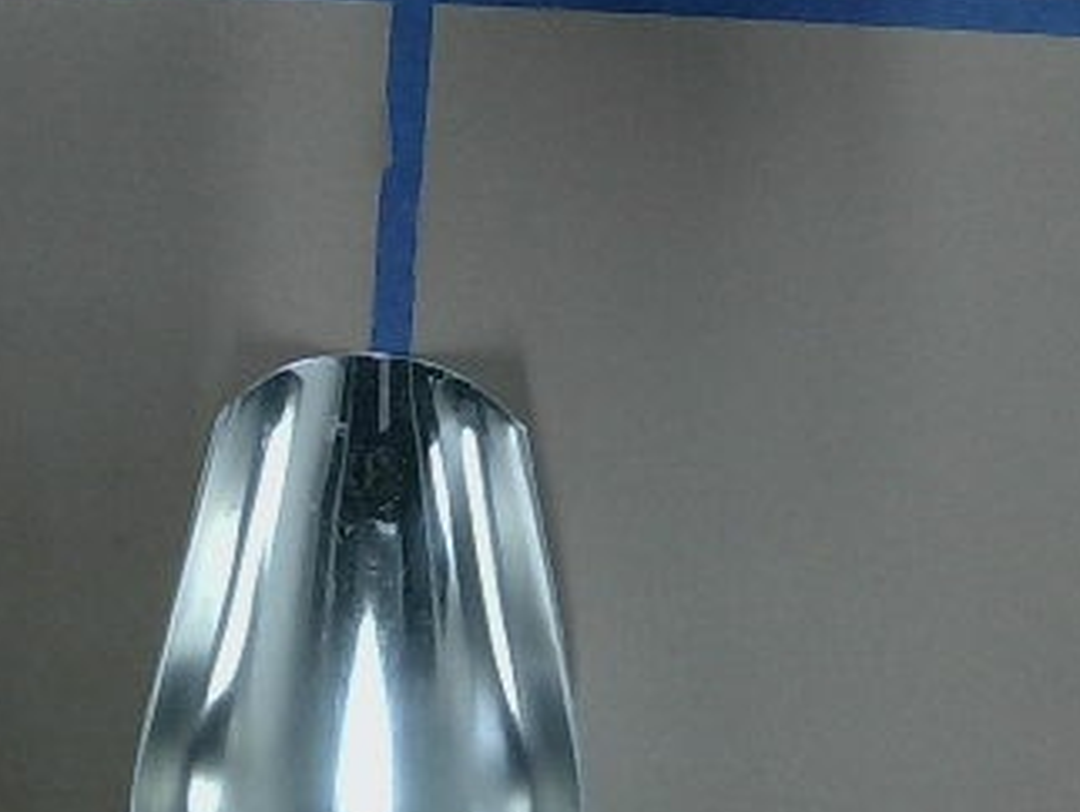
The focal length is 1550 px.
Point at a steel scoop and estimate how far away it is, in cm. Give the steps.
Pixel: (360, 759)
Edges: (149, 716), (571, 716)
Size in pixels = 571 - 149 = 422 px
Physical size ≈ 9.5 cm
Depth = focal length · physical size / size in pixels = 1550 · 9.5 / 422 = 34.9 cm
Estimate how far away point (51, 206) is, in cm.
37.7
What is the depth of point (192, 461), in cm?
37.6
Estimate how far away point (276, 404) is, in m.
0.360
